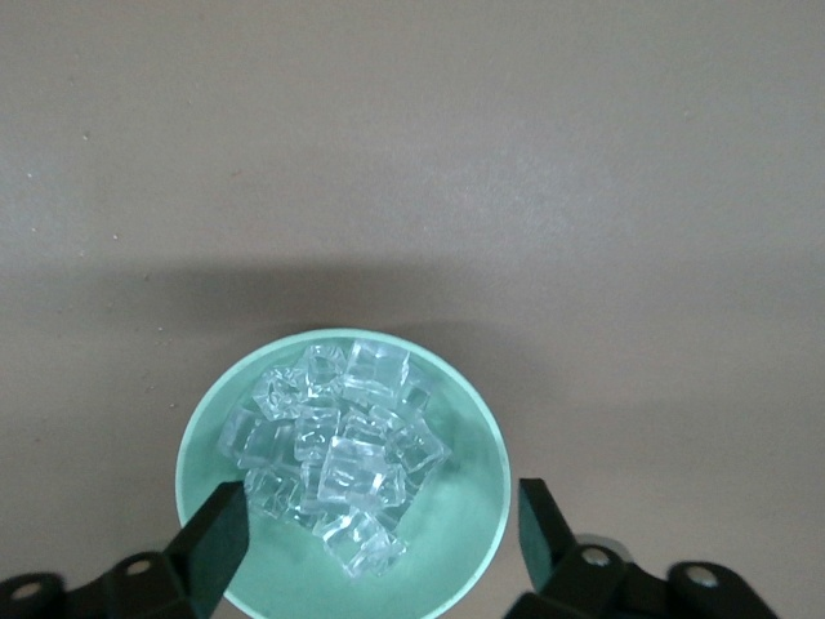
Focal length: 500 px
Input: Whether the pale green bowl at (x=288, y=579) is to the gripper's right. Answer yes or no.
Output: No.
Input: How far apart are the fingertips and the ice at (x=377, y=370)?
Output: The distance separating the ice at (x=377, y=370) from the fingertips is 63 mm.
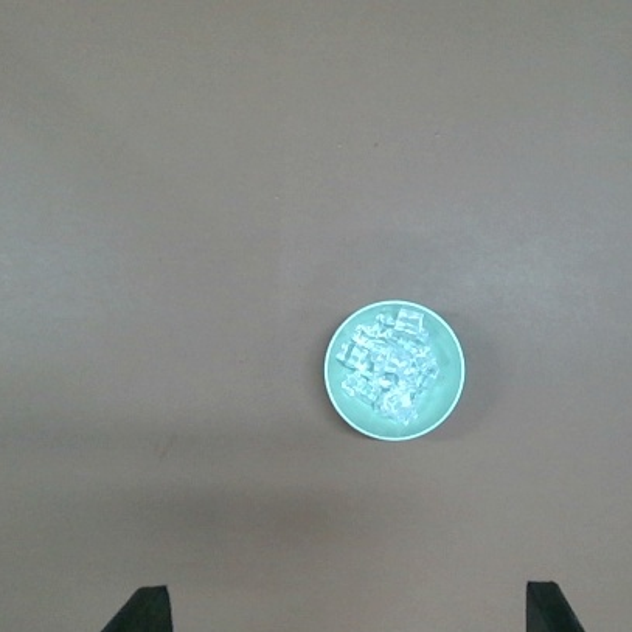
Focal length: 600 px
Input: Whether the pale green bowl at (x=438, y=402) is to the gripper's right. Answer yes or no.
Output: Yes.
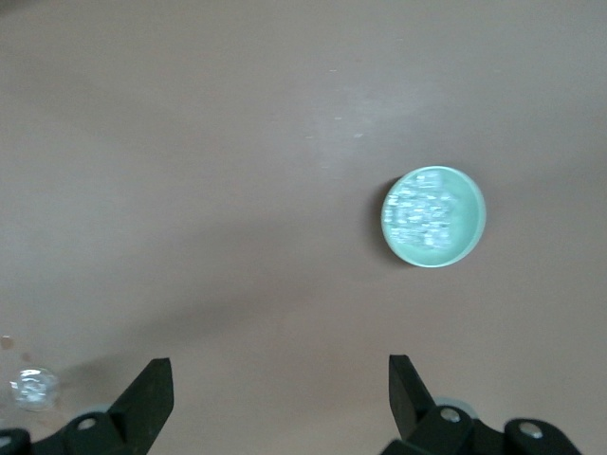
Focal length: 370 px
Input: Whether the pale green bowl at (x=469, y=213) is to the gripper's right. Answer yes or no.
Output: Yes.
